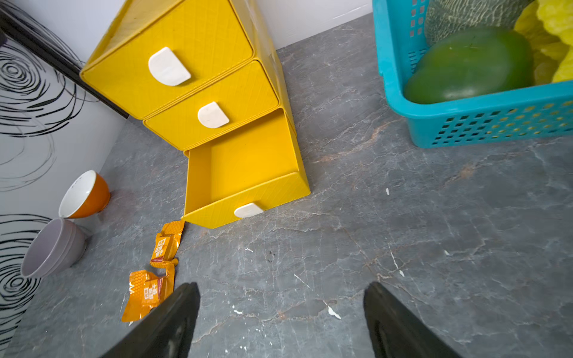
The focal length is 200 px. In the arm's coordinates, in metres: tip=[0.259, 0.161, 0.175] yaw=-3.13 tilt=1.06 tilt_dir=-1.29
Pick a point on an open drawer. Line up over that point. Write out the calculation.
Open drawer: at (242, 173)
Going straight down, the gripper lands at: (343, 300)
Offset right in the image ≈ -0.151 m
Offset up in the image ≈ 0.187 m
Image right, in the arm's axes = (cos(yaw), sin(yaw)) = (cos(-3.13), sin(-3.13)) = (-1.000, -0.012)
Image up, in the arm's axes = (-sin(yaw), cos(yaw)) = (0.012, -1.000)
Move = offset right × image right + offset up × image up = -0.151 × (-1.000, -0.012) + 0.187 × (0.012, -1.000) = (0.153, -0.185) m
Target = tip + move = (0.259, 0.161) + (0.153, -0.185) = (0.412, -0.024) m
Distance to move = √(0.153² + (-0.185)²) = 0.240 m
Already lined up (within 0.02 m)? 0.240 ≥ 0.02, so no
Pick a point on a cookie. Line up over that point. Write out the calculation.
Cookie: at (147, 292)
Going straight down, the gripper lands at: (343, 300)
Offset right in the image ≈ -0.297 m
Offset up in the image ≈ 0.009 m
Image right, in the arm's axes = (cos(yaw), sin(yaw)) = (cos(-3.13), sin(-3.13)) = (-1.000, -0.012)
Image up, in the arm's axes = (-sin(yaw), cos(yaw)) = (0.012, -1.000)
Move = offset right × image right + offset up × image up = -0.297 × (-1.000, -0.012) + 0.009 × (0.012, -1.000) = (0.297, -0.005) m
Target = tip + move = (0.259, 0.161) + (0.297, -0.005) = (0.556, 0.156) m
Distance to move = √(0.297² + (-0.005)²) = 0.297 m
Already lined up (within 0.02 m)? 0.297 ≥ 0.02, so no
